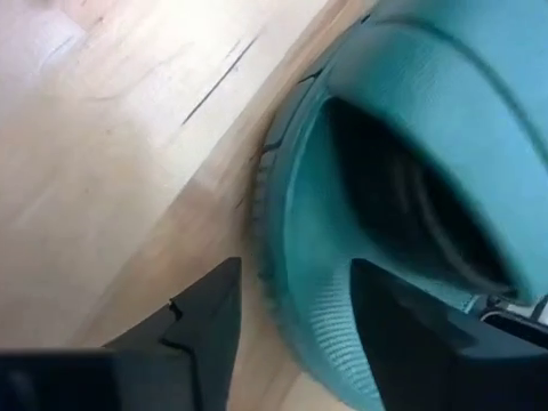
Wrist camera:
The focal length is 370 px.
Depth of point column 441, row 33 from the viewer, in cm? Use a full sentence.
The depth of point column 441, row 33 is 9.0 cm.
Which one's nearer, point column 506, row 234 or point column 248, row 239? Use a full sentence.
Checking point column 506, row 234 against point column 248, row 239, the one with less depth is point column 506, row 234.
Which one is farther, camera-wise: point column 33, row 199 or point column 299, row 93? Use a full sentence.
Measured from the camera, the farther of point column 33, row 199 and point column 299, row 93 is point column 299, row 93.
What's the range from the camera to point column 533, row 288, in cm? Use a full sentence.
The camera is separated from point column 533, row 288 by 10.5 cm.
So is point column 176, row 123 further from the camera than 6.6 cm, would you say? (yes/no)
yes
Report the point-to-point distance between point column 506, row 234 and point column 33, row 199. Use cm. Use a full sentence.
Point column 506, row 234 and point column 33, row 199 are 12.1 cm apart.
